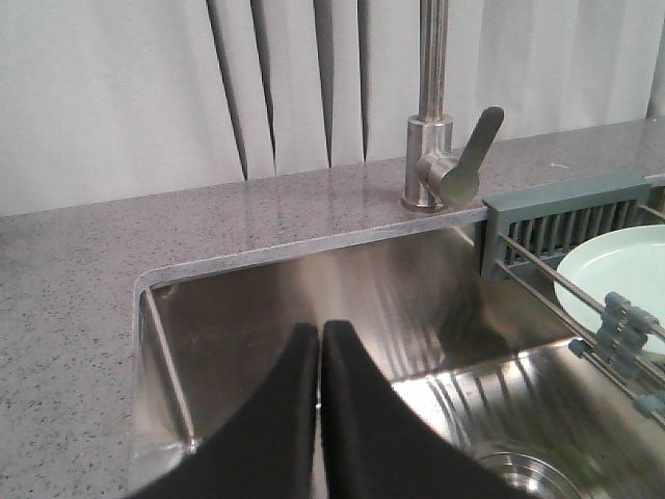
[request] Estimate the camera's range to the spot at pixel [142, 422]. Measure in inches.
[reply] 12.7
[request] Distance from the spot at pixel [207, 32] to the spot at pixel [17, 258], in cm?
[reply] 30.5
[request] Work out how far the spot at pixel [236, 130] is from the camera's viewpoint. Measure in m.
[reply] 0.617
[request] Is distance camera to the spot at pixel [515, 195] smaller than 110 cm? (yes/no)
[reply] Yes
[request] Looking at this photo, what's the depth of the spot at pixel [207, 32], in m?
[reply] 0.571
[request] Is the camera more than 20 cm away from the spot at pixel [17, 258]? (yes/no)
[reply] Yes
